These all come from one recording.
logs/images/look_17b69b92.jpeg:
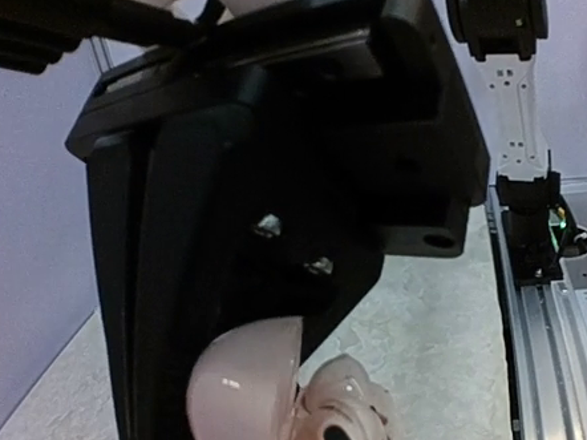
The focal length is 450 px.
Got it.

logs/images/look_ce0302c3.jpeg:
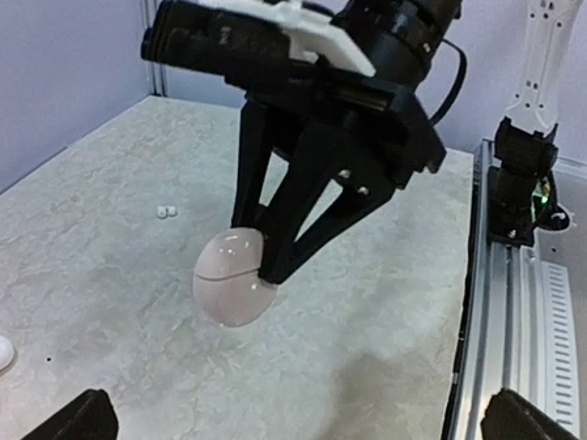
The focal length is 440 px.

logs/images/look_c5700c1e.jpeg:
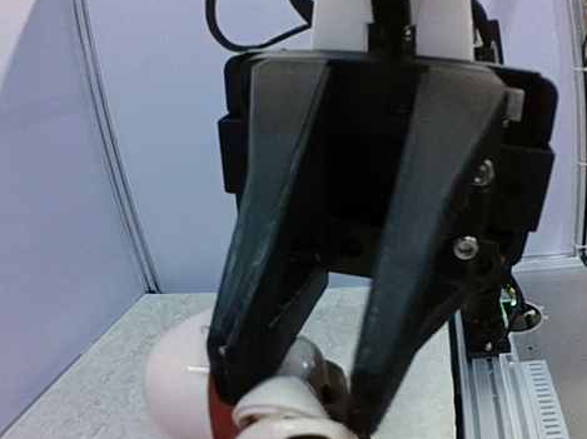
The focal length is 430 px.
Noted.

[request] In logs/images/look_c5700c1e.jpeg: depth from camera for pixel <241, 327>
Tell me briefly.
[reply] It's roughly 6.5 centimetres from the lens.
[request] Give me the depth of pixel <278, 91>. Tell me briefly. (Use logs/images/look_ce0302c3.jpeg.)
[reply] The camera is 17.9 centimetres from pixel <278, 91>.
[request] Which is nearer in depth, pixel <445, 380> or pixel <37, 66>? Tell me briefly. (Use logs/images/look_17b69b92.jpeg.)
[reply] Pretty sure it's pixel <37, 66>.
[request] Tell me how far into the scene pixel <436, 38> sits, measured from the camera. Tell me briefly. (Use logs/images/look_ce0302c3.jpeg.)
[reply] Its depth is about 21.2 centimetres.
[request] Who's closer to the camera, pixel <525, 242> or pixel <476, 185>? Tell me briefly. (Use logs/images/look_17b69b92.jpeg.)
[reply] It's pixel <476, 185>.
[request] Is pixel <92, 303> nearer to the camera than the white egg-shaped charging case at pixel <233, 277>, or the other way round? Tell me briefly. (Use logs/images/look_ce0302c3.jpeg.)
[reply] That's the white egg-shaped charging case at pixel <233, 277>.
